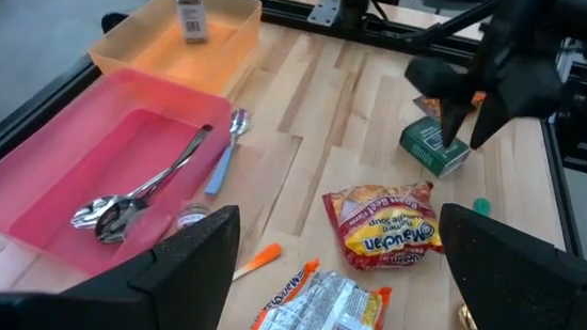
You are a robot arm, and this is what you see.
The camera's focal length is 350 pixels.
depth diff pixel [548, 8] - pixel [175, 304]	23.6 centimetres
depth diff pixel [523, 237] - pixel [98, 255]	-31.5 centimetres
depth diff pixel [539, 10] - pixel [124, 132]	-20.0 centimetres
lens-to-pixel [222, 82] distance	57.9 centimetres
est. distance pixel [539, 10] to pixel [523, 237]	33.3 centimetres
